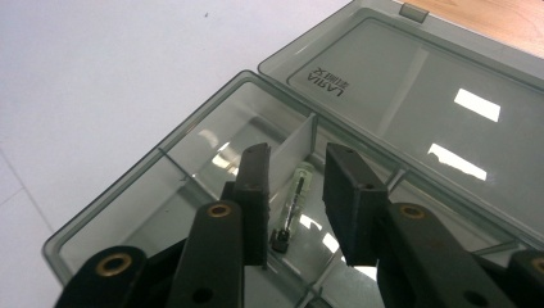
I'd like the distance from the camera to the lid at pixel x=416, y=96. I need it in cm. Answer: ~18.7 cm
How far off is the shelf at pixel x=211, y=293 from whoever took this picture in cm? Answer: I'd need a view that shows the shelf, and this one doesn't.
Say the depth of the point at x=439, y=189. I need it in cm. Answer: ~11.6 cm
How far does the camera sit from the point at x=375, y=46 in cm? Answer: ~21.0 cm
Find a divider. Give the pixel, then the depth in cm. Answer: x=291, y=150, 14.3 cm
